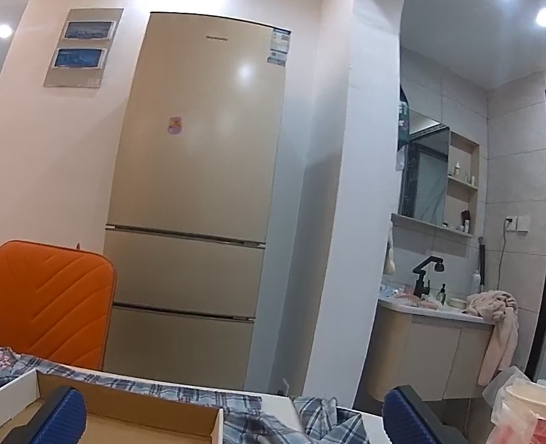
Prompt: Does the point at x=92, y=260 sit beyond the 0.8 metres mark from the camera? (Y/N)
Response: N

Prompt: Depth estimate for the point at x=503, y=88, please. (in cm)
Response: About 190.2 centimetres

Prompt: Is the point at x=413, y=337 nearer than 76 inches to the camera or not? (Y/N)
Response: Y

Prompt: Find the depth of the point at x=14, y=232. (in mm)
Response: About 1400 millimetres

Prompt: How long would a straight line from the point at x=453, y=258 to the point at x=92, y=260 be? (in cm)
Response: About 191.9 centimetres

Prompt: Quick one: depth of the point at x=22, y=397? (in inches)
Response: About 11.6 inches

